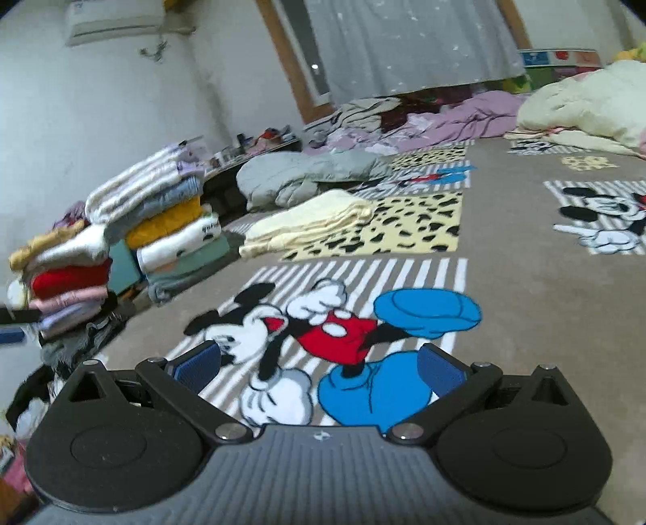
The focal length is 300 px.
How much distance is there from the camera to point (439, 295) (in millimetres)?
290

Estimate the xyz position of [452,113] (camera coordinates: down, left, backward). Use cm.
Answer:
(-72.5, -61.1, -113.8)

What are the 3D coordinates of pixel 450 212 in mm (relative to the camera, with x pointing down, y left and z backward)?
(-99, -218, -457)

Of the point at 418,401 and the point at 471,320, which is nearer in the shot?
the point at 418,401

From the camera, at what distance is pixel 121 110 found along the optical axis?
1.47m

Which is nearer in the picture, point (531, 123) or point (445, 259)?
point (445, 259)

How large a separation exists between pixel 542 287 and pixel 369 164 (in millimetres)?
750

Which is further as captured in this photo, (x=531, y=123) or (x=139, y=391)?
(x=531, y=123)

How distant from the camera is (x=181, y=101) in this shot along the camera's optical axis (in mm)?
1859

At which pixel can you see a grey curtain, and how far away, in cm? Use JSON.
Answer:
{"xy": [403, 40], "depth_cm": 122.7}

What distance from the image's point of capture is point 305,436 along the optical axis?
0.06 m

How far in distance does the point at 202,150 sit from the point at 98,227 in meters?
1.75

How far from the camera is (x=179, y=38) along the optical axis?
1747 millimetres

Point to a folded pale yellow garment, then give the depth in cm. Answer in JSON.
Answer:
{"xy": [311, 222], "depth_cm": 57.5}

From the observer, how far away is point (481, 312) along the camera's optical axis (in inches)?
9.69

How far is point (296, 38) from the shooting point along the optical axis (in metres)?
1.57

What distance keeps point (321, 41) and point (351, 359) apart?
189.5 cm

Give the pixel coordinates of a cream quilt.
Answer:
[585,101]

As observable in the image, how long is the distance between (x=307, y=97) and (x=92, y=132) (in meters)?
1.44

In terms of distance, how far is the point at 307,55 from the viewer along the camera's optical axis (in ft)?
5.32
